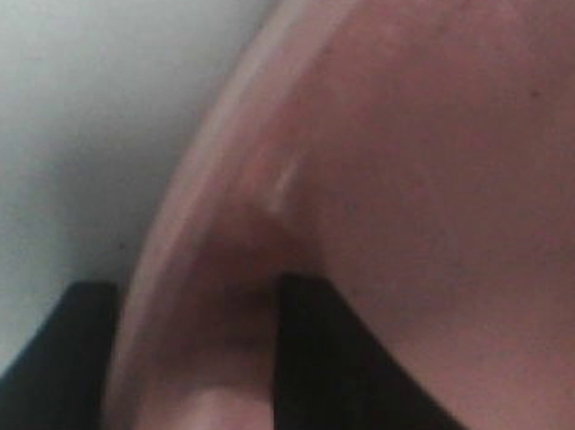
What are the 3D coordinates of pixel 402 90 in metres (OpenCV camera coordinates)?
(0.014, -0.015, 0.108)

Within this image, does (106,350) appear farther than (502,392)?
No

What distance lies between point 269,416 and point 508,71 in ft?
0.172

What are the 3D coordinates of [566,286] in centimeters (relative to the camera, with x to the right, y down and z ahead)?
(3.6, 0.9, 12.6)

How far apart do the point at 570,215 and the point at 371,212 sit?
2.7cm

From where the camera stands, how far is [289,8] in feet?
0.334

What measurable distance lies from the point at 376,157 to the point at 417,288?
19 mm

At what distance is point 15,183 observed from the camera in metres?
0.104

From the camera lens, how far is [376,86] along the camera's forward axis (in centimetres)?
10.7

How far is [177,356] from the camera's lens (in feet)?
0.363

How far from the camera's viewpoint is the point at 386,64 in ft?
0.348

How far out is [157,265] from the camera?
0.108 metres

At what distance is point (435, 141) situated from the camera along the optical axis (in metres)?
0.113

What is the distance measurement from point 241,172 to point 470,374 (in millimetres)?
45

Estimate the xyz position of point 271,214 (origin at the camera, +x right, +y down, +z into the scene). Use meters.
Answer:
(-0.002, 0.000, 0.110)

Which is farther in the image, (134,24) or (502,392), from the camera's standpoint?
(502,392)

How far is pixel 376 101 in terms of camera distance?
0.354ft

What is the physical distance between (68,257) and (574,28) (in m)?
0.066

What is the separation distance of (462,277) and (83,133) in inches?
2.03

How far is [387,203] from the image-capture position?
11.5cm
